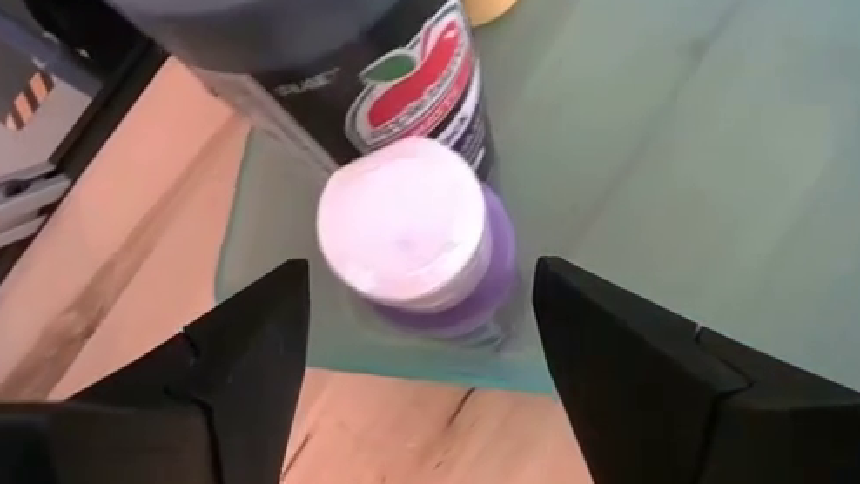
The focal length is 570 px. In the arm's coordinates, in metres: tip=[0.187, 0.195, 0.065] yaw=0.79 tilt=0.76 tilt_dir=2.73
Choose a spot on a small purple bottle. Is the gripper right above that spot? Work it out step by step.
Small purple bottle: at (420, 244)
Spot straight below the gripper: (435, 289)
Offset right in the picture ≈ 0.004 m
Offset up in the picture ≈ 0.004 m
Picture right, in the arm's axes = (cos(yaw), sin(yaw)) = (cos(0.79), sin(0.79)) = (0.704, 0.710)
Picture up, in the arm's axes = (-sin(yaw), cos(yaw)) = (-0.710, 0.704)
Move = offset right × picture right + offset up × picture up = 0.004 × (0.704, 0.710) + 0.004 × (-0.710, 0.704) = (0.000, 0.006) m
New position = tip + move = (0.187, 0.195) + (0.000, 0.006) = (0.187, 0.201) m
Distance to move = √(0.000² + 0.006²) = 0.006 m
Lined up (within 0.02 m)? 0.006 < 0.02, so yes
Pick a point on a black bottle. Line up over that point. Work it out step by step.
Black bottle: at (298, 2)
Spot straight below the gripper: (435, 289)
Offset right in the picture ≈ -0.001 m
Offset up in the picture ≈ 0.023 m
Picture right, in the arm's axes = (cos(yaw), sin(yaw)) = (cos(0.79), sin(0.79)) = (0.704, 0.710)
Picture up, in the arm's axes = (-sin(yaw), cos(yaw)) = (-0.710, 0.704)
Move = offset right × picture right + offset up × picture up = -0.001 × (0.704, 0.710) + 0.023 × (-0.710, 0.704) = (-0.017, 0.015) m
New position = tip + move = (0.187, 0.195) + (-0.017, 0.015) = (0.170, 0.210) m
Distance to move = √((-0.017)² + 0.015²) = 0.023 m
Already lined up (within 0.02 m)? 0.023 ≥ 0.02, so no
